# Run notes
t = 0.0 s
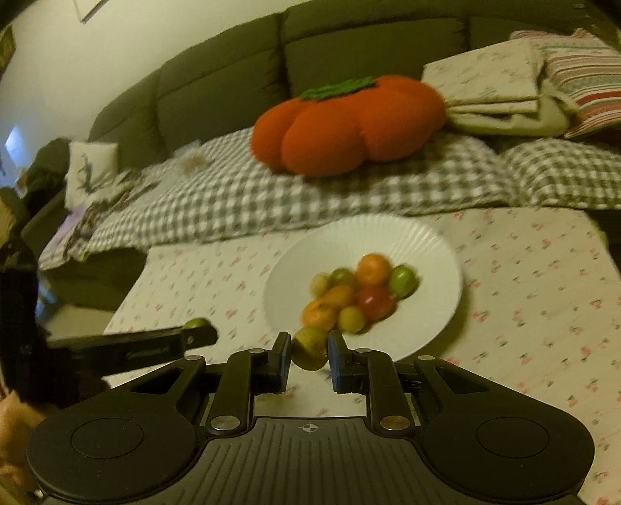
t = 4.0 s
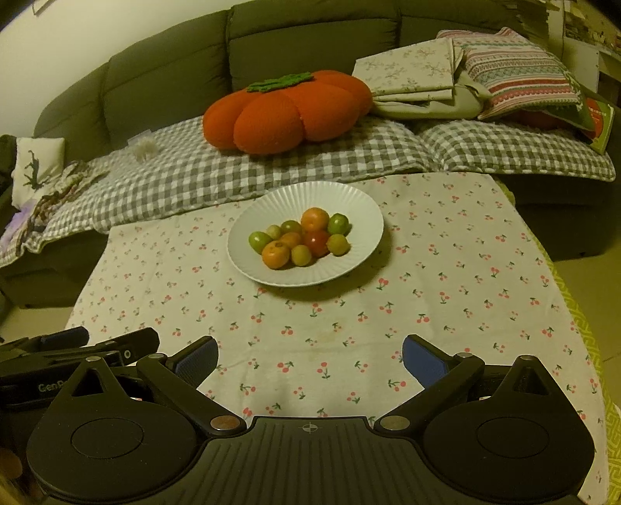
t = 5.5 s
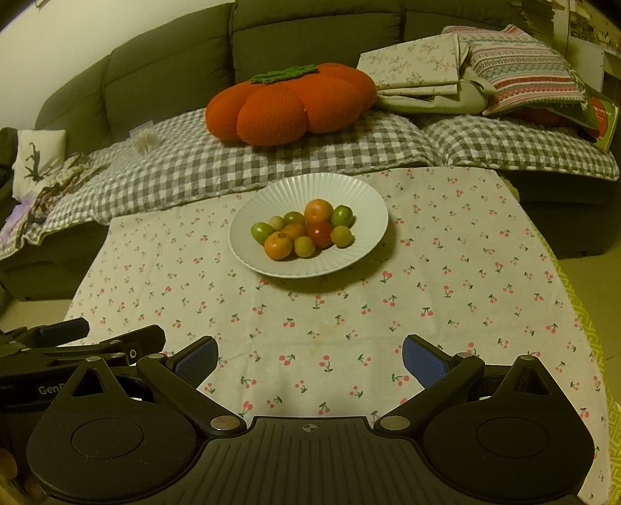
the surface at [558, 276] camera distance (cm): 28.1
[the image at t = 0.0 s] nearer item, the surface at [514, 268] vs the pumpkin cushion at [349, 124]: surface at [514, 268]
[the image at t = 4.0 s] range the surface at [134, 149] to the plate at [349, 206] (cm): 61.9
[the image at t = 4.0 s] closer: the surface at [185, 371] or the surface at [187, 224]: surface at [185, 371]
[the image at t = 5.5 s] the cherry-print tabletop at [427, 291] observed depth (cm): 31.7
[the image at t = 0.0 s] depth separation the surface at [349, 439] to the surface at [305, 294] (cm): 28.3
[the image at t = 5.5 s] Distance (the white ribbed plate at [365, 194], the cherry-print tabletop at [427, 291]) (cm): 16.8
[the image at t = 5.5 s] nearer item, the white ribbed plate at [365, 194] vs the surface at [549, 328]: surface at [549, 328]
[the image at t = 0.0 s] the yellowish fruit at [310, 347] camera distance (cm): 13.2
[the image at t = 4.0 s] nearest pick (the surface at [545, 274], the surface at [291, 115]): surface at [545, 274]
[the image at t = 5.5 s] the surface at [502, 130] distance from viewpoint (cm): 47.3
